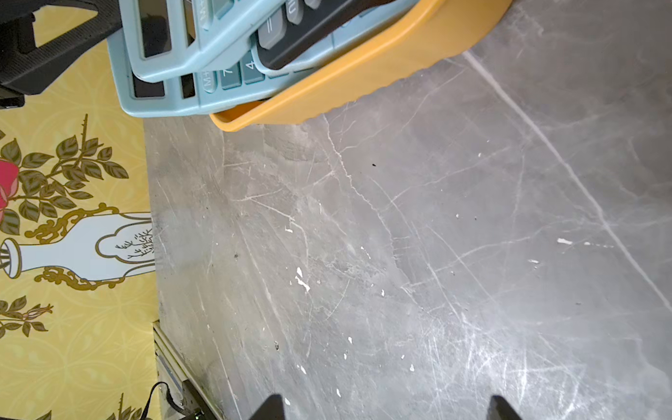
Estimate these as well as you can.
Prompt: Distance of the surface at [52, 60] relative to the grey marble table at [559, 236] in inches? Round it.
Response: 12 inches

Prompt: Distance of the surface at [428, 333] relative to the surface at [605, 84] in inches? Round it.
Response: 6 inches

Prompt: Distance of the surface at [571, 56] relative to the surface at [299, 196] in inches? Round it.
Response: 9 inches

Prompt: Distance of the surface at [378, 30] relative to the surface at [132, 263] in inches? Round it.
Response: 30 inches

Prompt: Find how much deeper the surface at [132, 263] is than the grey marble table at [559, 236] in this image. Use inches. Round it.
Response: 24 inches

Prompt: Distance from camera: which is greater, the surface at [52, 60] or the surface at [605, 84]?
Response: the surface at [52, 60]

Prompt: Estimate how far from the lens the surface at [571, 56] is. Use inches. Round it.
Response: 6 inches

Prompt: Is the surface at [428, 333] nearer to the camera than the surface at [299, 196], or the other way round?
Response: the surface at [428, 333]

